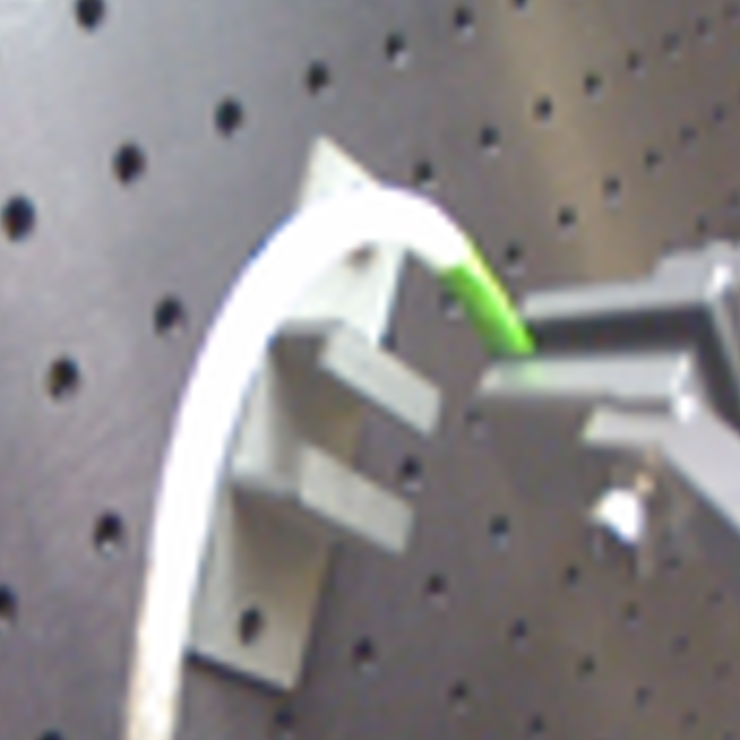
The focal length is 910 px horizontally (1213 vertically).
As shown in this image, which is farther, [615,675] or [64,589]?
[615,675]

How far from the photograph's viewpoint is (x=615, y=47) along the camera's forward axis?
274 millimetres

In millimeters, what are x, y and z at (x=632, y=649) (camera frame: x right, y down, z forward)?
(87, 69, 285)

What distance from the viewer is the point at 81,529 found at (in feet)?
0.55

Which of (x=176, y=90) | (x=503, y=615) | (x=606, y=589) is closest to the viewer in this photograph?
(x=176, y=90)

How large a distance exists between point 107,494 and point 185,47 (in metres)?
0.07

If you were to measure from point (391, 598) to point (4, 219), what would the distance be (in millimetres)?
112

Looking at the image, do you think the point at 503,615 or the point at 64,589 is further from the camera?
the point at 503,615

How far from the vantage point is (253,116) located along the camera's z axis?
192mm

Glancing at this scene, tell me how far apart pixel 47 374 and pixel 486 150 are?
12.9 cm

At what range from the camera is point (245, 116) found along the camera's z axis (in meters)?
0.19

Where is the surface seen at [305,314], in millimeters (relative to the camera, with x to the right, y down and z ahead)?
(-14, -9, 197)

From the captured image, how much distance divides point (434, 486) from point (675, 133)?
14.1cm

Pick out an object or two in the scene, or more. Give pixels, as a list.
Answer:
- green band (477,305)
- cable (202,529)

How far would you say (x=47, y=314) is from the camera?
0.16 m

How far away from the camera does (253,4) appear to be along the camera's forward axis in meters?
0.19

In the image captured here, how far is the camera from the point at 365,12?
0.692ft

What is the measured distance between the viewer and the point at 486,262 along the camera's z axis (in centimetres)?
23.7
